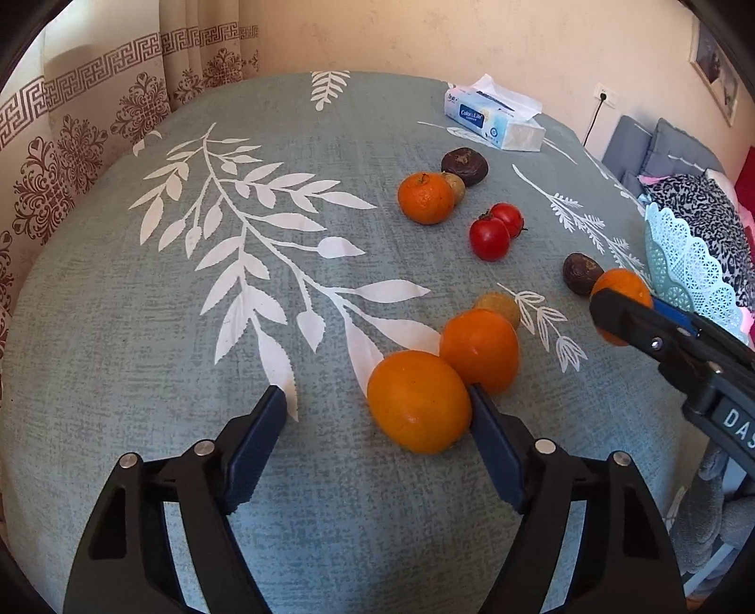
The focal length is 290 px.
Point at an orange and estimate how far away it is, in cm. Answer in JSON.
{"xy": [418, 399], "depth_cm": 9.9}
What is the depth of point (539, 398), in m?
0.132
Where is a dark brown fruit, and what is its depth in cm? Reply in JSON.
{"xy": [465, 163], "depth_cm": 22.2}
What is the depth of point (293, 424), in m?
0.114
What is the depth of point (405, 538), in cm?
9.0
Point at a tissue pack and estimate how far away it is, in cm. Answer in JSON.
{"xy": [475, 109], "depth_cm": 29.4}
